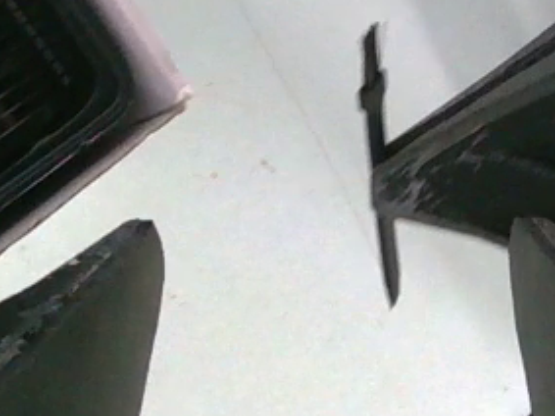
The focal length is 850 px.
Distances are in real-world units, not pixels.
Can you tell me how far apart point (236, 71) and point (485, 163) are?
0.596ft

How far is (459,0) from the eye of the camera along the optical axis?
1.424 ft

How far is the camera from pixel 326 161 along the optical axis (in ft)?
1.22

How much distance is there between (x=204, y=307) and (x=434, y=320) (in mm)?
123

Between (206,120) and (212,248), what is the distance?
0.05m

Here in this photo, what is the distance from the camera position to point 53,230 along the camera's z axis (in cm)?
30.1

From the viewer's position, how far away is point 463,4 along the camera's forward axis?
0.43 meters

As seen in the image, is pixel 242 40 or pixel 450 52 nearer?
pixel 242 40

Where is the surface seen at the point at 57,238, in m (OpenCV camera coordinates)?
(-0.075, 0.010, 0.301)

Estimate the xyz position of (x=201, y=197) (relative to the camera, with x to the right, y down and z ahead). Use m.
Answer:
(-0.029, -0.005, 0.335)

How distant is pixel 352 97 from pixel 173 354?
14.1 cm

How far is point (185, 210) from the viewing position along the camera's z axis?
33.1cm

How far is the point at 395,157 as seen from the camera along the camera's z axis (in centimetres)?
20.0

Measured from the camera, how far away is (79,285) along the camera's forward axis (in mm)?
113

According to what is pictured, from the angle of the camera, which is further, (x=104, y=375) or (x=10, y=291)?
(x=10, y=291)

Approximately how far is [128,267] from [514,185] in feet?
0.31

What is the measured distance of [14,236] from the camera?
0.24 meters

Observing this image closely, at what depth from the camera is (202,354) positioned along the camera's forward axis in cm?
32.9

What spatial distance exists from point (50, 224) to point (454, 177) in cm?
16.1

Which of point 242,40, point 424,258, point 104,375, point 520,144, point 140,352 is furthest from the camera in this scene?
point 424,258

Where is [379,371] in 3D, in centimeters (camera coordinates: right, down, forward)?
(4.6, 7.1, 37.7)

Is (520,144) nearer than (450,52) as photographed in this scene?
Yes

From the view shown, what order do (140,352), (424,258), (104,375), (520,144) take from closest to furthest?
(104,375) → (140,352) → (520,144) → (424,258)
